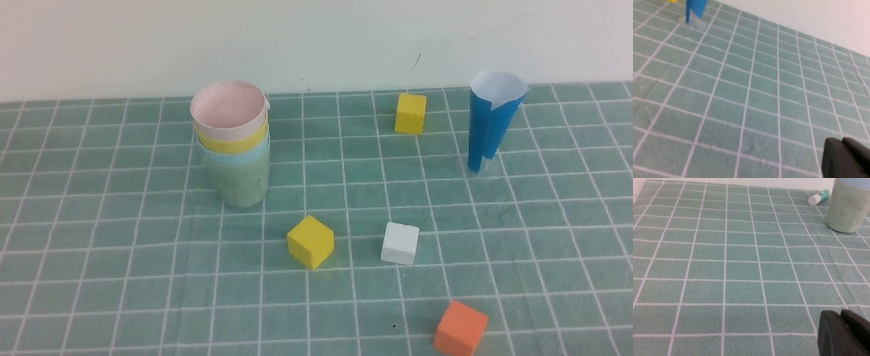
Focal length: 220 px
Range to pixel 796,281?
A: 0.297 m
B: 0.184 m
A
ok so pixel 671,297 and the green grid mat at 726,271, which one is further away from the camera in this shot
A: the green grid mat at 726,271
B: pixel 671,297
A
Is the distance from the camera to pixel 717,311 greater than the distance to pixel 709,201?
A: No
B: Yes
A
